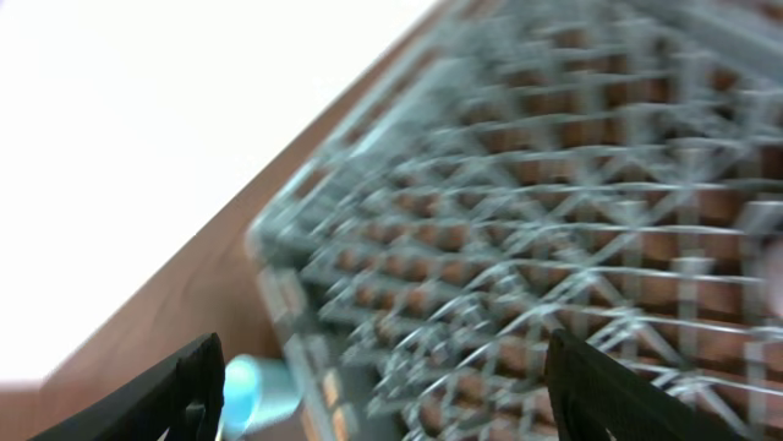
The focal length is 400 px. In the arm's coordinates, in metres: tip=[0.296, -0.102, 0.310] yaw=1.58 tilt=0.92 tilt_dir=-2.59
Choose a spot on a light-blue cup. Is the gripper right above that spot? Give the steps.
Light-blue cup: pixel (262, 392)
Where the gripper would land: (589, 356)
Gap right in the image ~ -0.332 m
Gap up in the image ~ -0.043 m
Image right, in the arm's axes = (cos(yaw), sin(yaw)) = (cos(1.58), sin(1.58)) = (-0.009, 1.000)
Image up, in the arm's axes = (-sin(yaw), cos(yaw)) = (-1.000, -0.009)
Move = gap right * image right + gap up * image up = -0.332 * (-0.009, 1.000) + (-0.043) * (-1.000, -0.009) = (0.046, -0.332) m
New position = tip + move = (0.296, -0.102) + (0.046, -0.332) = (0.342, -0.434) m
Distance to move = sqrt(0.046**2 + (-0.332)**2) = 0.335 m
Lined up (within 0.02 m)? 0.335 >= 0.02, so no
